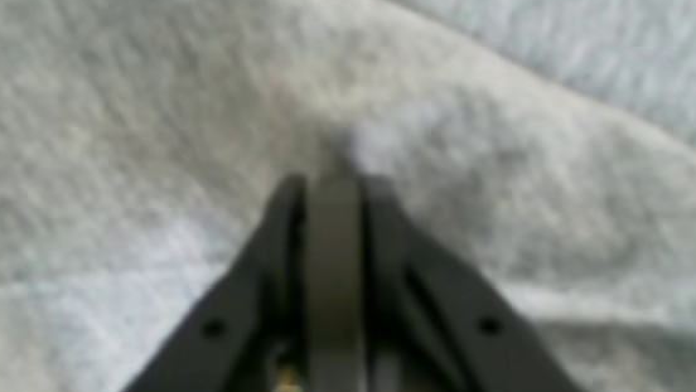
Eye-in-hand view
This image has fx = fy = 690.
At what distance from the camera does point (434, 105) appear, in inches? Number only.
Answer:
4.9
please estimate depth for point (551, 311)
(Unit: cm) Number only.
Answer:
11.5
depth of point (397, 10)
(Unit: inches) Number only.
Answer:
5.0
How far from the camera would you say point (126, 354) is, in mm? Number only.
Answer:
140
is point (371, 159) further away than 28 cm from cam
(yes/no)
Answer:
No.
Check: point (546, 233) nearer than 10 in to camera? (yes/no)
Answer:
Yes.
